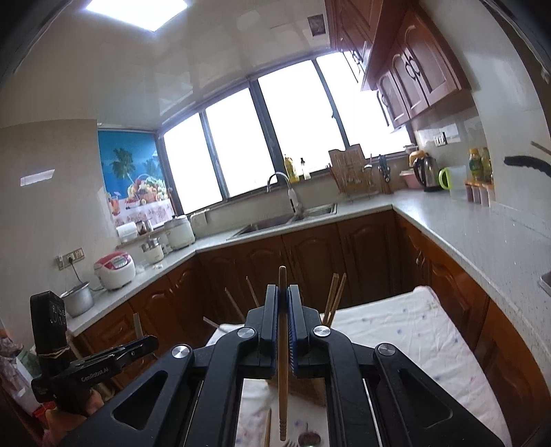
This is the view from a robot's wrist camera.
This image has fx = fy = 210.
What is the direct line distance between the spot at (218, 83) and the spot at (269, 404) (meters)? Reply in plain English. The spot at (269, 404) lies at a distance from the spot at (218, 83) of about 2.43 m.
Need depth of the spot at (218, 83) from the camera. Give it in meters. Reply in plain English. Looking through the camera, the spot at (218, 83) is about 1.71 m away.
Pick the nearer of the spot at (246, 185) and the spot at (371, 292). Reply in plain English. Between the spot at (246, 185) and the spot at (371, 292), the one more in the foreground is the spot at (371, 292).
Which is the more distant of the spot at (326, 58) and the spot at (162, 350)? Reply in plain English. Seen from the camera, of the spot at (326, 58) and the spot at (162, 350) the further one is the spot at (326, 58).
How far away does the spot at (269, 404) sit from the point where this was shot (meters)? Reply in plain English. From the look of it, the spot at (269, 404) is 0.31 m from the camera.
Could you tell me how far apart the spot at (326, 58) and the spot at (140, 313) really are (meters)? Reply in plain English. The distance separating the spot at (326, 58) and the spot at (140, 313) is roughly 2.60 m.
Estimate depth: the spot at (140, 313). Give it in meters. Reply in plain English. From the look of it, the spot at (140, 313) is 0.99 m from the camera.
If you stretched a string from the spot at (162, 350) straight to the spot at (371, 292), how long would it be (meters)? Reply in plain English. From the spot at (162, 350) to the spot at (371, 292) it is 1.43 m.
